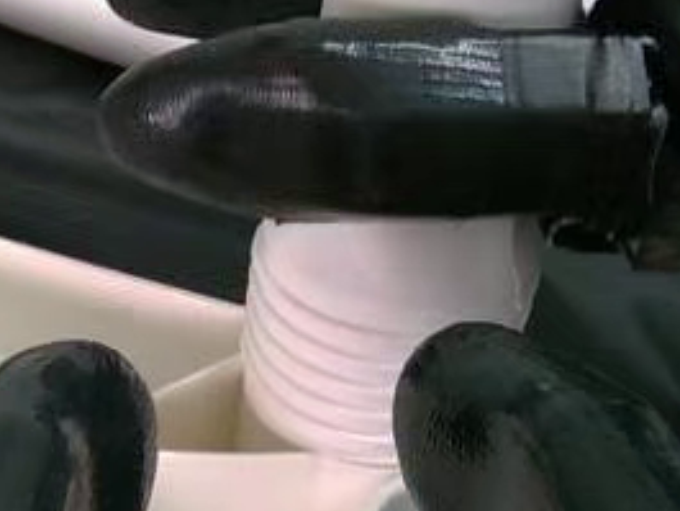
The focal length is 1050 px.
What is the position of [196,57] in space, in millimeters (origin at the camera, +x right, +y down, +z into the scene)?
(-19, -25, 135)

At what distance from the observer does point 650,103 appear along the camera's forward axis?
137mm

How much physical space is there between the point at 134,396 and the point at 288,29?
0.06m

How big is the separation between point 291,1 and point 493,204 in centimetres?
7.1

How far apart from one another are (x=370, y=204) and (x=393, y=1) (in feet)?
0.09

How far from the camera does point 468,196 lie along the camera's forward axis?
14.0cm

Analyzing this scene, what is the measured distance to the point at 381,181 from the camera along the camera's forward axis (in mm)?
136

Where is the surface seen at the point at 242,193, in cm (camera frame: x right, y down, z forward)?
(-1.3, -0.8, 13.9)

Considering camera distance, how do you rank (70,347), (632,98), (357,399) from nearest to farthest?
(70,347) < (632,98) < (357,399)

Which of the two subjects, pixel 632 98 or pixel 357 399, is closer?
pixel 632 98

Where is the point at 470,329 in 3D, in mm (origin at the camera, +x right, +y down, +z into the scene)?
(12, 7, 100)

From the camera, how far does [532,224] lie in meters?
0.17

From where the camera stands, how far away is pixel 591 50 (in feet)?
0.45

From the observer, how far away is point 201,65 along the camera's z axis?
134mm

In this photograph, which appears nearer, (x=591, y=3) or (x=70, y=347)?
(x=70, y=347)

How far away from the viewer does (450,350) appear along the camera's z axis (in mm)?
97

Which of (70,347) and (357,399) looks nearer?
(70,347)

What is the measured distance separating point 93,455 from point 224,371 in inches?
4.69

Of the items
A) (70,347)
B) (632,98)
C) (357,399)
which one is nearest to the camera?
(70,347)

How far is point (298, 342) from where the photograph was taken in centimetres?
17.7

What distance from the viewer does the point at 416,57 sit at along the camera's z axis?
13.4 cm
